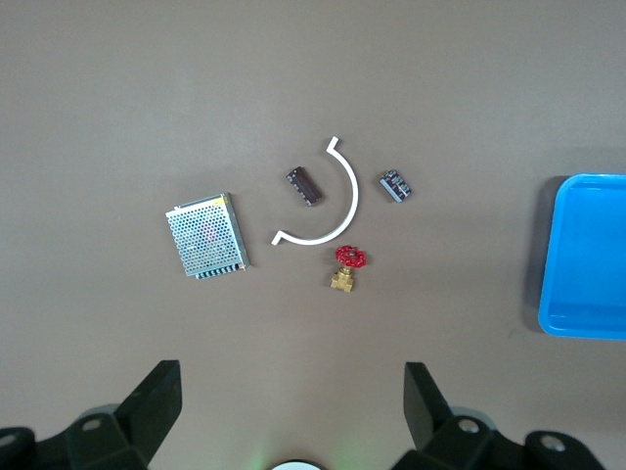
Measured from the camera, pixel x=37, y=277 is sixty-eight centimetres away.
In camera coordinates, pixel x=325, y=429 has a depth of seventy-one centimetres.
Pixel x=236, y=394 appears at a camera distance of seventy centimetres.
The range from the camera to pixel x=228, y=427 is seventy-two centimetres.
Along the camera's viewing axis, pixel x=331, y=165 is sixty-two centimetres out.
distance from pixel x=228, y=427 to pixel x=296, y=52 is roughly sixty-eight centimetres
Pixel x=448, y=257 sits sixty-three centimetres from the camera.
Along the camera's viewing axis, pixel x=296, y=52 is fifty-nine centimetres out.
